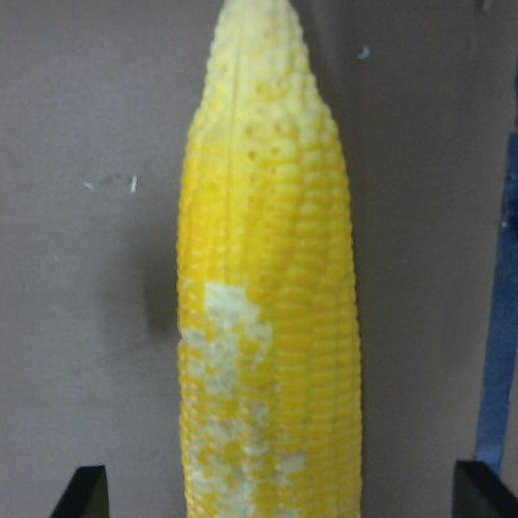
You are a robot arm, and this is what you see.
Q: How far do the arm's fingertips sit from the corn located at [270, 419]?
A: approximately 30 millimeters
